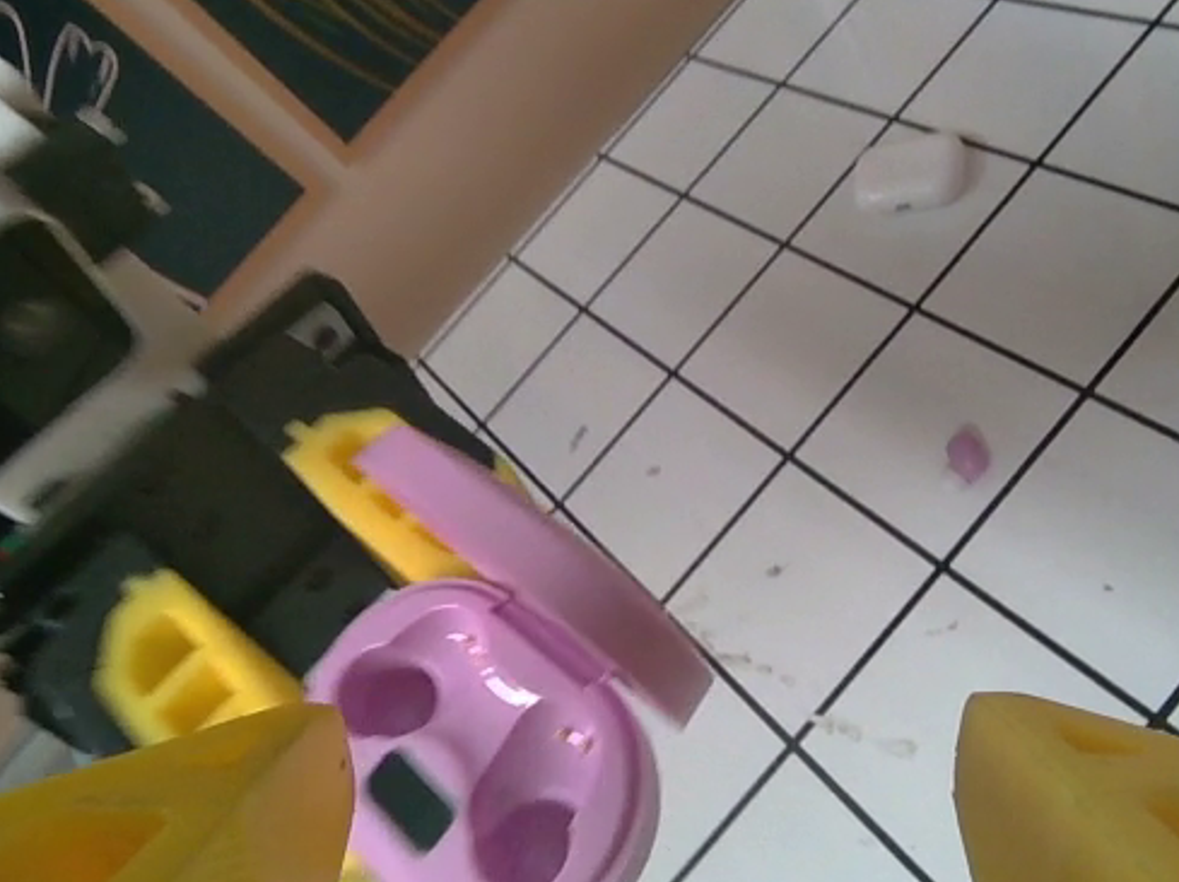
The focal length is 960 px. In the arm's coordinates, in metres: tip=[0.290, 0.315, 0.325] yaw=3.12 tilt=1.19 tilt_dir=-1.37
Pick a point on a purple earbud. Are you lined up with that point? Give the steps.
Purple earbud: pixel (968, 454)
Where the gripper would land if lowered straight down: below the picture
Offset right in the picture ≈ 0.000 m
Offset up in the picture ≈ 0.215 m
Picture right, in the arm's axes = (cos(yaw), sin(yaw)) = (cos(3.12), sin(3.12)) = (-1.000, 0.022)
Picture up, in the arm's axes = (-sin(yaw), cos(yaw)) = (-0.022, -1.000)
Move = offset right × picture right + offset up × picture up = 0.000 × (-1.000, 0.022) + 0.215 × (-0.022, -1.000) = (-0.005, -0.215) m
Goal = tip + move = (0.290, 0.315) + (-0.005, -0.215) = (0.285, 0.100) m
Distance to move = √((-0.005)² + (-0.215)²) = 0.215 m
Lined up (within 0.02 m)? 0.215 ≥ 0.02, so no
